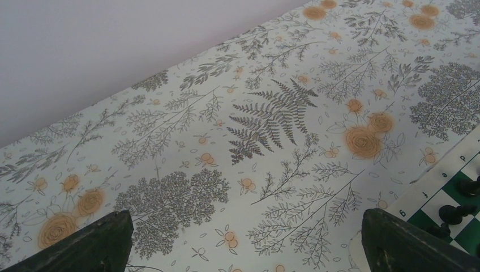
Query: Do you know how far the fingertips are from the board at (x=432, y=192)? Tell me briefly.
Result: Around 27.2 cm to the board.
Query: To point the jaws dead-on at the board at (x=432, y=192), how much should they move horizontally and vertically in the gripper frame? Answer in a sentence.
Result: In the gripper's frame, pointing the fingers straight at the board at (x=432, y=192) calls for a shift of 20.7 cm to the right and 9.9 cm down.
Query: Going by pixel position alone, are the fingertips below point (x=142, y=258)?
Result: No.
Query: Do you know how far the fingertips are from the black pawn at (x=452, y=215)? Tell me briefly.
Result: Around 26.2 cm to the black pawn at (x=452, y=215).
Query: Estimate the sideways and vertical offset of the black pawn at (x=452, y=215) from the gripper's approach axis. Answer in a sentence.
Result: The alignment correction needed for the black pawn at (x=452, y=215) in the gripper's frame is 21.0 cm to the right and 10.4 cm down.
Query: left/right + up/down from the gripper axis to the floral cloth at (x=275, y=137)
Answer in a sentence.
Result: Shift 4.0 cm to the right and 6.2 cm down.
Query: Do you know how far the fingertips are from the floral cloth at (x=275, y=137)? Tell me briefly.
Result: Around 22.2 cm to the floral cloth.
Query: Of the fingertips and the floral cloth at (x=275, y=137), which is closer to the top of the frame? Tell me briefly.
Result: The floral cloth at (x=275, y=137) is nearer the top of the frame than the fingertips.
